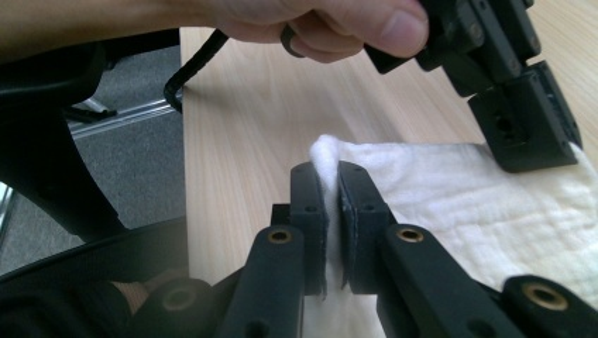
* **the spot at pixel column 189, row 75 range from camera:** 26cm
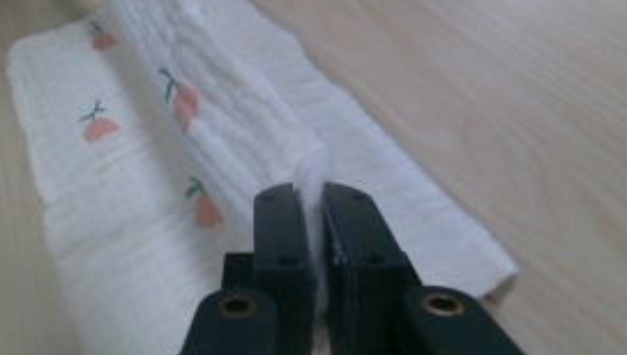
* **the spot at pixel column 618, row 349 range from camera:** 17cm
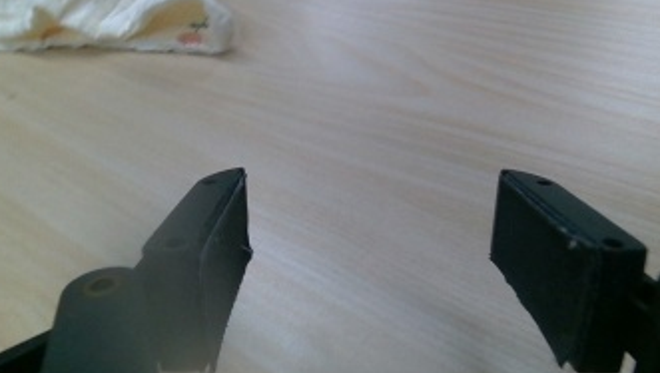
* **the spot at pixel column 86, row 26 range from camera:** 25cm
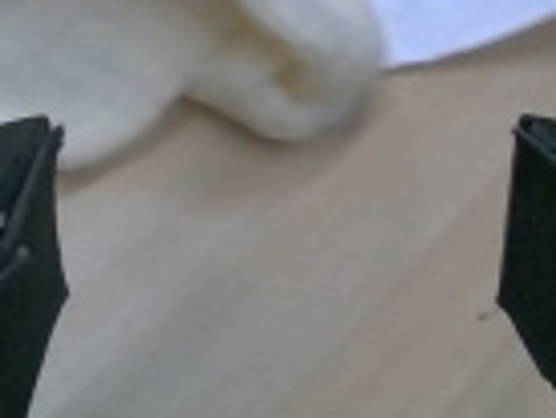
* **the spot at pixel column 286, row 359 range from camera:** 16cm
